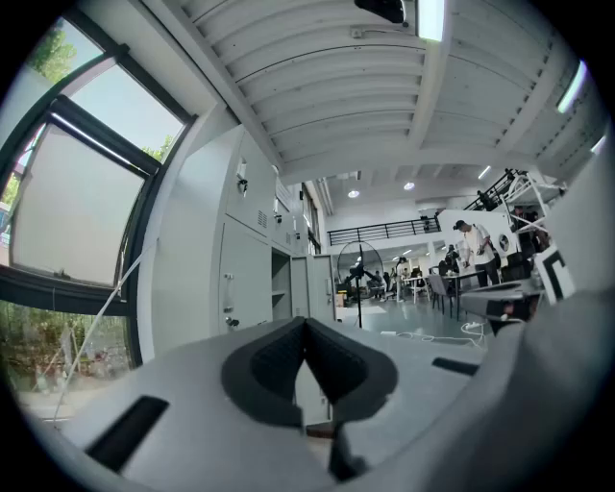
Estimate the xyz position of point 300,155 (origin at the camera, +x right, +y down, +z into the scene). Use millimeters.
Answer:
(-81, -1245, 1813)

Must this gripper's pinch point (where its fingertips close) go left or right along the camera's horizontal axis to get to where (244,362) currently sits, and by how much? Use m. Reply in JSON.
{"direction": "left", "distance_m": 0.034}

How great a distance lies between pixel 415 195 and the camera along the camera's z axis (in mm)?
5256

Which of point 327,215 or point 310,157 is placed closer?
point 310,157

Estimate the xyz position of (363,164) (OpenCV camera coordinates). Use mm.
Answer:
(744, -1042, 1664)

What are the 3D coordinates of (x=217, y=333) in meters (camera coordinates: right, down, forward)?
(-0.223, 0.225, 0.299)

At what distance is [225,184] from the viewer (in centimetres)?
40.0

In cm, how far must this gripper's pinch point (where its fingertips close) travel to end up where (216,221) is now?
37.7

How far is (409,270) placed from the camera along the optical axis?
4.912m

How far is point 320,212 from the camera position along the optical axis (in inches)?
249.42

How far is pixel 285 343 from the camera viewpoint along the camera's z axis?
7.8cm

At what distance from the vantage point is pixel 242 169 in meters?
0.492

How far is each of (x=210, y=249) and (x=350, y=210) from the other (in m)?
6.716

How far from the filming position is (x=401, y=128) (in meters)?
1.299

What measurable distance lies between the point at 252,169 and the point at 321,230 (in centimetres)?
589.5

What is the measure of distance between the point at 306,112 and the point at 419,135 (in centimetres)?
138.9

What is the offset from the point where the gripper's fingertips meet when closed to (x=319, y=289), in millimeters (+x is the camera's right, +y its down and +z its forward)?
(70, 209, 717)

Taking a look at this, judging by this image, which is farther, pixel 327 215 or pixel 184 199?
pixel 327 215

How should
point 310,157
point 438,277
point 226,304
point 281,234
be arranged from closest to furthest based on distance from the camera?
point 226,304
point 281,234
point 310,157
point 438,277

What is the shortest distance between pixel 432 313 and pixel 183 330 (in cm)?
383.5

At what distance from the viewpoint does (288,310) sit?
0.816 metres

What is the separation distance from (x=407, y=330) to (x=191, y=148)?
339.9 centimetres

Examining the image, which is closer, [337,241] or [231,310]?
[231,310]

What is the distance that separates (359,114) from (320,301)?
6.231ft

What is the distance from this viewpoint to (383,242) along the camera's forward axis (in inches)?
223.96

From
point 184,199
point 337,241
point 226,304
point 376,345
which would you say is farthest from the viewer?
point 337,241

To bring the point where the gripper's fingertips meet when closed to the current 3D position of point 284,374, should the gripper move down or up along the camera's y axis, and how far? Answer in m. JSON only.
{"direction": "down", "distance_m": 0.028}
